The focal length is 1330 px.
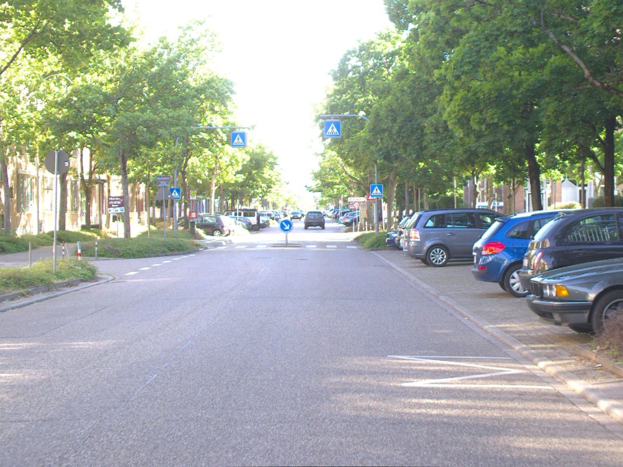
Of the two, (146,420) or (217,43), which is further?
(217,43)

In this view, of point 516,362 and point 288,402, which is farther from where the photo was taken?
point 516,362

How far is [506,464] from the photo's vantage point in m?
8.25

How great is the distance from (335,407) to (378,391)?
1012mm

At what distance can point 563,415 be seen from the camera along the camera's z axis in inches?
408

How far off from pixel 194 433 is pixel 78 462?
3.92 ft

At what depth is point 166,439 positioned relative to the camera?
905cm

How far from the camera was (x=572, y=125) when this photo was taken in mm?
38305

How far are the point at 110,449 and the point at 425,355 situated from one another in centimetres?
652

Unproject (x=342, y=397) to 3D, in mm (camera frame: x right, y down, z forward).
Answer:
(260, 1365, 11165)

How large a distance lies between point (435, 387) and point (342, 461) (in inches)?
142

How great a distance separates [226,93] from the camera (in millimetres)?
72867

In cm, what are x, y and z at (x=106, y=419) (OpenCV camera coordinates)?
(-150, 135, 979)

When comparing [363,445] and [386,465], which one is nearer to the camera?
[386,465]

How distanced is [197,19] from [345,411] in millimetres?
67265

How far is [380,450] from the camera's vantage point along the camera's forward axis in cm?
865

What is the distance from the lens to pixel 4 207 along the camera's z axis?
71.0m

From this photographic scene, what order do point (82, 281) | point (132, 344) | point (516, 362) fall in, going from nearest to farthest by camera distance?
point (516, 362)
point (132, 344)
point (82, 281)

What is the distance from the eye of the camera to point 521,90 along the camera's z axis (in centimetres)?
3304

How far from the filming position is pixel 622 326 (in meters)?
13.4

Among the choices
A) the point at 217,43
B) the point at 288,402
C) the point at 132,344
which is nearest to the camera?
the point at 288,402

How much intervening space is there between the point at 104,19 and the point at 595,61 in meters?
10.9

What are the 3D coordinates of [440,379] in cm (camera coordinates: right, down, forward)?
(120, 136, 1249)
